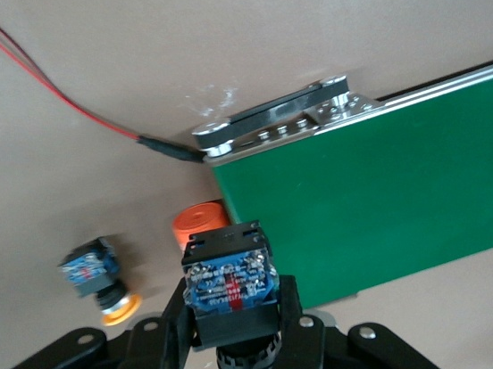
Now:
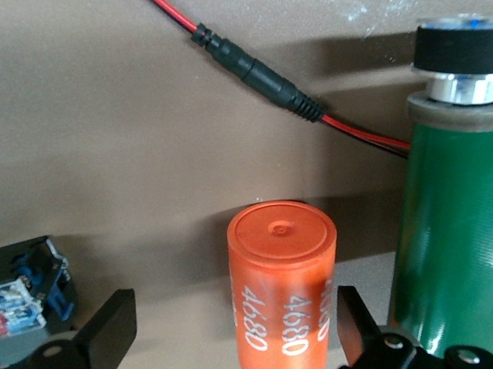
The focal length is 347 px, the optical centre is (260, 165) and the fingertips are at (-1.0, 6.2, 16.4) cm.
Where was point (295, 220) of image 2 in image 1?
[204, 210]
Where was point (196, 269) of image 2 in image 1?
[171, 244]
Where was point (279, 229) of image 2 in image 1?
[196, 216]
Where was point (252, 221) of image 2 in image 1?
[185, 215]
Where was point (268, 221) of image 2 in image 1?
[192, 213]
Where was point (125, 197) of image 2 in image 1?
[130, 213]
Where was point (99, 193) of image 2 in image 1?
[119, 213]
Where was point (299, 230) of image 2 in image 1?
[204, 214]
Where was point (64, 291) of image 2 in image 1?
[114, 260]
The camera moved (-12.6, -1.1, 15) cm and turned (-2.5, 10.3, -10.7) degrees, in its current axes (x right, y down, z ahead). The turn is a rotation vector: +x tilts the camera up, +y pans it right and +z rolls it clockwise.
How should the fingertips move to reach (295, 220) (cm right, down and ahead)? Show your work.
Match in image 1: (204, 210)
Lens distortion: small
Without the rotation = (204, 210) rotated by (2.5, -10.3, 10.7) degrees = (132, 179)
Parallax in x = 132 - 295 = -163 px
Pixels from centre = 132 - 260 = -128 px
Depth = (focal length * move right - pixels from centre * move ahead) / parallax = (347 * (-12.6) - (-128) * 15) / (-163) = (-4372.2 - (-1920)) / (-163) = -2452.2 / (-163) = 15.0 cm
Right of the camera = (x - centre x) * depth / focal length = (295 - 260) * 15.0 / 347 = 1.5 cm
Down from the camera = (y - centre y) * depth / focal length = (220 - 165) * 15.0 / 347 = 2.4 cm
Offset = (right, down, depth) - fingertips = (1.5, 2.4, 15.0) - (-1.0, 6.2, 16.4) = (2.5, -3.8, -1.4) cm
Between the fingers? no
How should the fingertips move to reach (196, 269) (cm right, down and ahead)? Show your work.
Match in image 1: (171, 244)
Lens distortion: small
Without the rotation = (171, 244) rotated by (2.5, -10.3, 10.7) degrees = (89, 208)
Parallax in x = 89 - 196 = -107 px
Pixels from centre = 89 - 260 = -171 px
Depth = (focal length * move right - pixels from centre * move ahead) / parallax = (347 * (-12.6) - (-171) * 15) / (-107) = (-4372.2 - (-2565)) / (-107) = -1807.2 / (-107) = 16.9 cm
Right of the camera = (x - centre x) * depth / focal length = (196 - 260) * 16.9 / 347 = -3.1 cm
Down from the camera = (y - centre y) * depth / focal length = (269 - 165) * 16.9 / 347 = 5.1 cm
Offset = (right, down, depth) - fingertips = (-3.1, 5.1, 16.9) - (-1.0, 6.2, 16.4) = (-2.1, -1.1, 0.5) cm
Between the fingers? maybe
